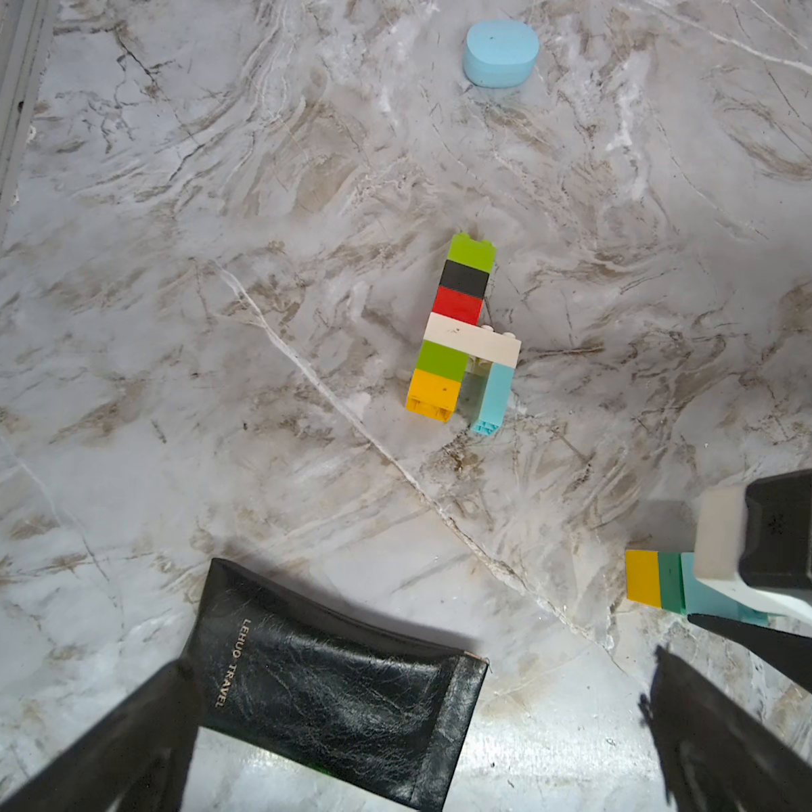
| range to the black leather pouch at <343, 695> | 11 inches. |
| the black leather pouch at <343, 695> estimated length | 7 inches. |
